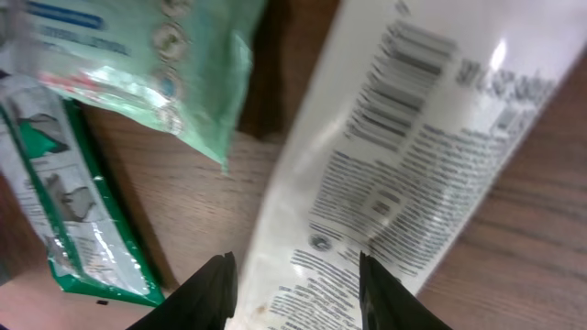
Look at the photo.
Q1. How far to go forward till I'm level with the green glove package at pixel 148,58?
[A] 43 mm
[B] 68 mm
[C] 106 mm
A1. A

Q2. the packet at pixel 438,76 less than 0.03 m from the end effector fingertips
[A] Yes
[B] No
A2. B

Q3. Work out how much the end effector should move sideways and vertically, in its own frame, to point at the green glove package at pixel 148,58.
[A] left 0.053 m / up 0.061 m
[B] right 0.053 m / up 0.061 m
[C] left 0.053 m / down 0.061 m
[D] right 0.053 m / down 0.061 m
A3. A

